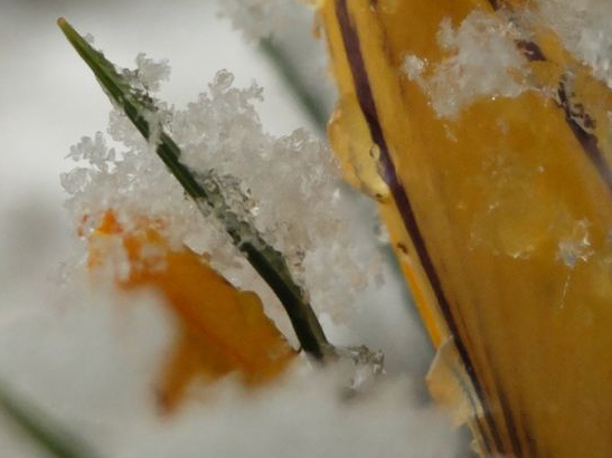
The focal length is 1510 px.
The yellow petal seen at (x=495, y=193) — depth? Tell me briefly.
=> 5.6 centimetres, roughly.
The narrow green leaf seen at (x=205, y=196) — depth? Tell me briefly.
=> 5.7 centimetres, roughly.
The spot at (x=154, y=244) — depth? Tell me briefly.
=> 5.4 centimetres, roughly.
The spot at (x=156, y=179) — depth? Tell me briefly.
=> 5.8 centimetres, roughly.
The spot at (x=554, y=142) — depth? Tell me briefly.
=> 5.7 centimetres, roughly.
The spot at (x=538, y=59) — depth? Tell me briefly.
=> 5.7 centimetres, roughly.
